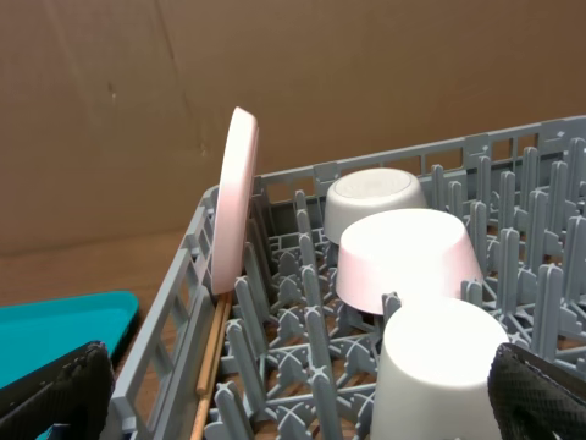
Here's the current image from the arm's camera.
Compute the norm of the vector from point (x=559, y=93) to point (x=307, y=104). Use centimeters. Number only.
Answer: 36
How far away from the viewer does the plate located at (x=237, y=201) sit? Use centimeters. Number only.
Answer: 31
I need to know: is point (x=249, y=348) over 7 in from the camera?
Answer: Yes
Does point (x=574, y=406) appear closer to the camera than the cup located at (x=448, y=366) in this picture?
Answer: Yes
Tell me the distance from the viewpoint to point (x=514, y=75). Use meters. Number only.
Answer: 0.55
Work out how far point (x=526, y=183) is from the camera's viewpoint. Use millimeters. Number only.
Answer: 470
